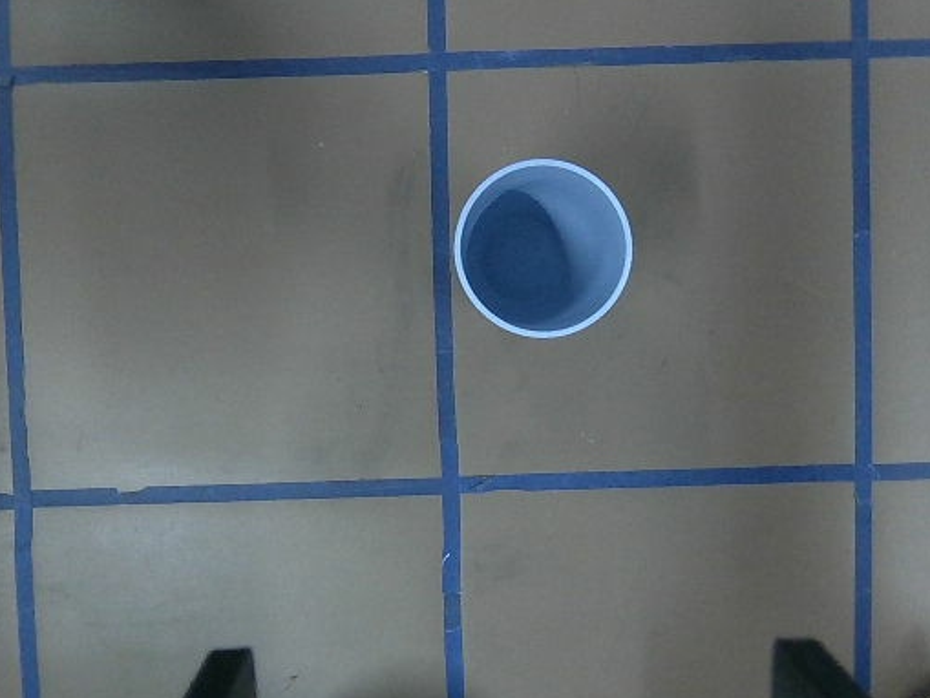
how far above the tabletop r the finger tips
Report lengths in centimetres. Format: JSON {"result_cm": 32}
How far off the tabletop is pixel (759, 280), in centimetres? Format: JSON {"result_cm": 0}
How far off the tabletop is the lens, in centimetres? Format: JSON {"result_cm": 48}
